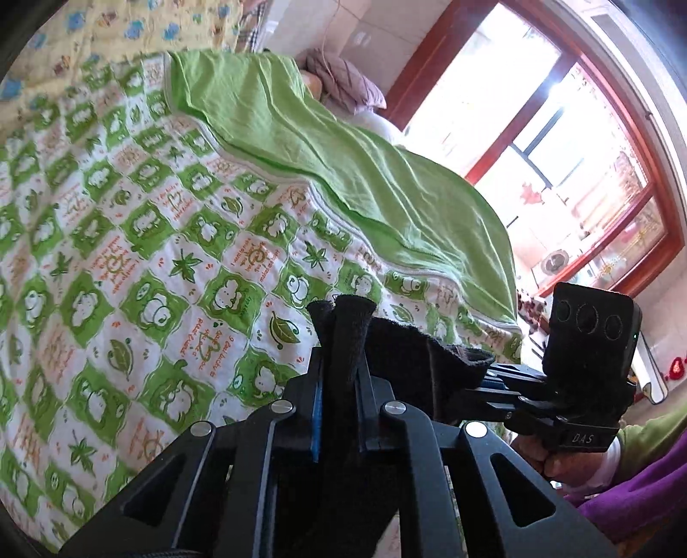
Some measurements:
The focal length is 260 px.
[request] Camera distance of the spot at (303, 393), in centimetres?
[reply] About 8.2 centimetres.
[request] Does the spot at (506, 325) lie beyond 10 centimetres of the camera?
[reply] yes
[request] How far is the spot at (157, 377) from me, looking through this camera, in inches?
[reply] Approximately 5.1 inches.
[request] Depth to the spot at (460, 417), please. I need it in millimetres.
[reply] About 121 millimetres.
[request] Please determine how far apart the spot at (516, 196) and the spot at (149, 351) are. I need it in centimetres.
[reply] Estimated: 348.8 centimetres.
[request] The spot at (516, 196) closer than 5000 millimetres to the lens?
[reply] yes
